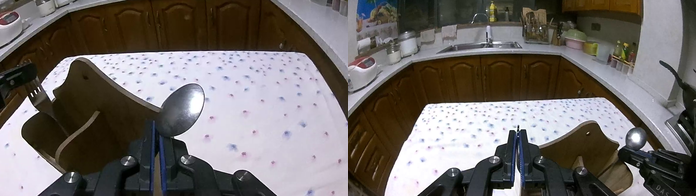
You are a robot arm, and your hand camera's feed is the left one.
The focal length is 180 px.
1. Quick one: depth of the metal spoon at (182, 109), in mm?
102
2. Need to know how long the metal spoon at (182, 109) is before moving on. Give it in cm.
3.6
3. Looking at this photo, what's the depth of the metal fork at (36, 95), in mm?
164
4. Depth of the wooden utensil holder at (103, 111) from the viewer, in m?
0.157
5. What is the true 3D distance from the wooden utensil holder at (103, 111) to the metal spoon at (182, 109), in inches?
3.3
